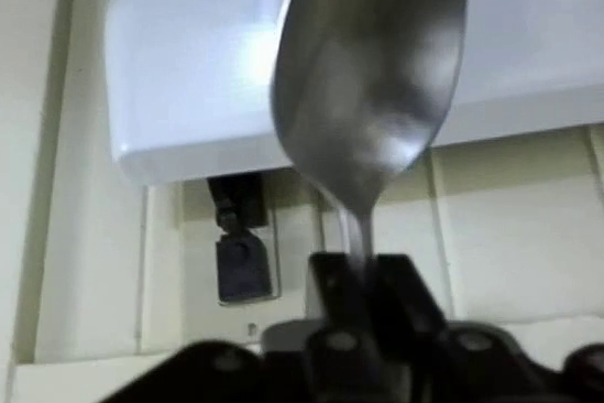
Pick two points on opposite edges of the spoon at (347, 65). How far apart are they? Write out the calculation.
Physical size ≈ 3.9 cm
Endpoints: (278, 56), (455, 79)
Size in pixels = √((455 − 278)² + (79 − 56)²) = 178 px
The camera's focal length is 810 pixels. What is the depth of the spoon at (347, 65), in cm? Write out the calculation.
Depth = focal length × physical size ÷ size in pixels = 810 × 3.9 ÷ 178 = 17.7 cm
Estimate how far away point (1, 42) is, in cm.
54.9
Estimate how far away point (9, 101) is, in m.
0.521
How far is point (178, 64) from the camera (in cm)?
38.8
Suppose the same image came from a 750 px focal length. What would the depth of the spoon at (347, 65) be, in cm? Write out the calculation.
Depth = focal length × physical size ÷ size in pixels = 750 × 3.9 ÷ 178 = 16.4 cm
